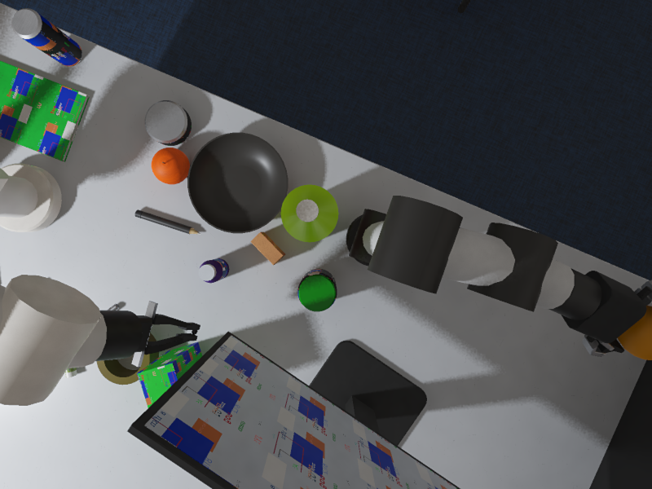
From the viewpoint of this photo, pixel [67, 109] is 88cm away.
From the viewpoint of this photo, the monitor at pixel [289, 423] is 58cm away.
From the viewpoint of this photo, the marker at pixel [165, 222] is 88cm away.
